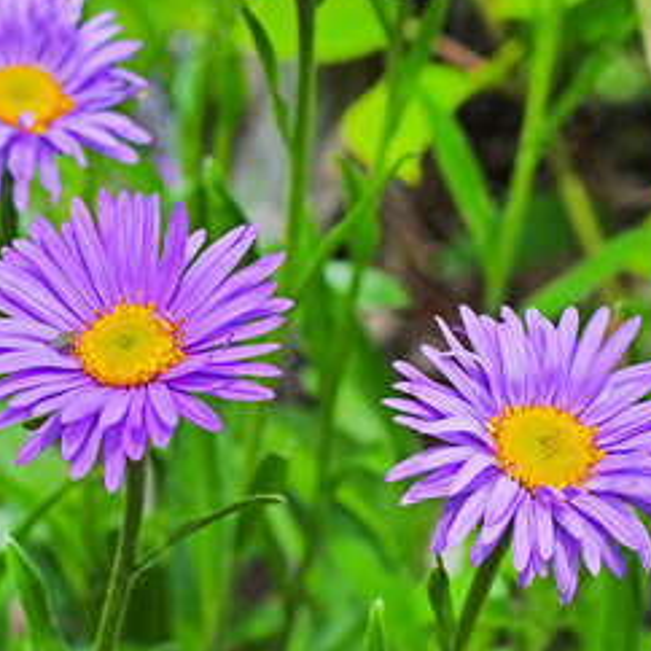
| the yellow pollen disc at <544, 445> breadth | 0.014 m |
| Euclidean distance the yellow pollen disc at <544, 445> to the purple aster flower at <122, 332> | 0.056 m |
